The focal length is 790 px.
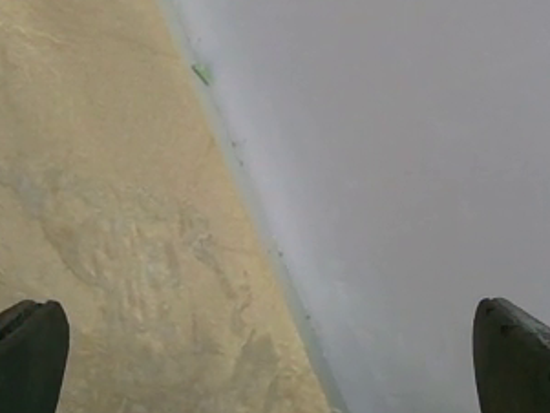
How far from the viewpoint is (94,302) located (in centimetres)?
19.6

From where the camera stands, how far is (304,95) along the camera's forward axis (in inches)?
10.09

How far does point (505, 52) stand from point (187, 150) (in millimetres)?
95

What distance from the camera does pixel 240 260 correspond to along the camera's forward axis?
0.242 m

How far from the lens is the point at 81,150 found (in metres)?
0.200

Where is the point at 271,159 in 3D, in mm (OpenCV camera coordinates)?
(-1, -16, 273)

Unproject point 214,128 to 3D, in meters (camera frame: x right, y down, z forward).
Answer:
(-0.020, -0.027, 0.270)

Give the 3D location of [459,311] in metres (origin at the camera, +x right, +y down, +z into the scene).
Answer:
(0.062, 0.035, 0.261)

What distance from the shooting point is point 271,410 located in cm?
24.3

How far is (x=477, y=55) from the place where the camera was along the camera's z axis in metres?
0.220

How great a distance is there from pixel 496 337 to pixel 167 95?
130 millimetres

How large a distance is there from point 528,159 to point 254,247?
8.7 cm

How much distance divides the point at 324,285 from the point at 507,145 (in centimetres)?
8.8

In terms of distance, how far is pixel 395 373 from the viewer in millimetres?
287

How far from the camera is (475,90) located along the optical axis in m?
0.225

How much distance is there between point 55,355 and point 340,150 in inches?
5.40

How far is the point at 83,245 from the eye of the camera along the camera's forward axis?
0.196 meters

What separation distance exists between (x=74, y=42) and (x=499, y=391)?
13.7cm
